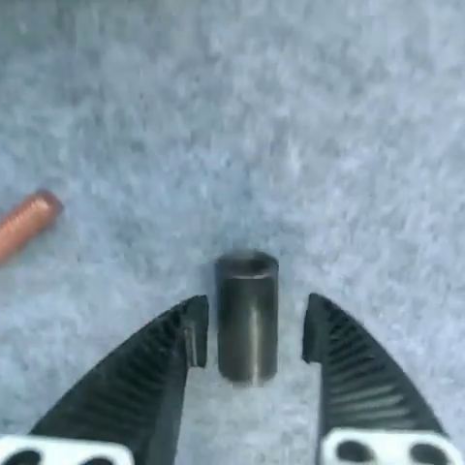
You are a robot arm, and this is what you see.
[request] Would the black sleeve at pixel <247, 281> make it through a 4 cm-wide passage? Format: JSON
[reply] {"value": true}
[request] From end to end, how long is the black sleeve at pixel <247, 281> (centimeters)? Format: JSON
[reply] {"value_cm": 3.6}
